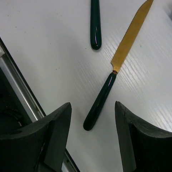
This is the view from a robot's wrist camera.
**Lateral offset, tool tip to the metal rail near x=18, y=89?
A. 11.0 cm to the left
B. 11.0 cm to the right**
A

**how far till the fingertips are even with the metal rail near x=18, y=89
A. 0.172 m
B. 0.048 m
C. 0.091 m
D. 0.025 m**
B

